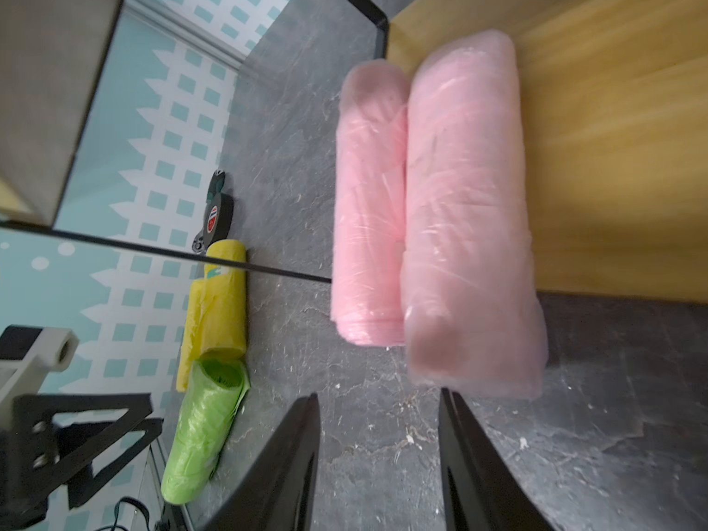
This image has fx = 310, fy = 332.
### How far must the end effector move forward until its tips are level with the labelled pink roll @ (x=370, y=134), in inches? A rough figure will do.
4 in

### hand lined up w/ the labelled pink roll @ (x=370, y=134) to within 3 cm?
no

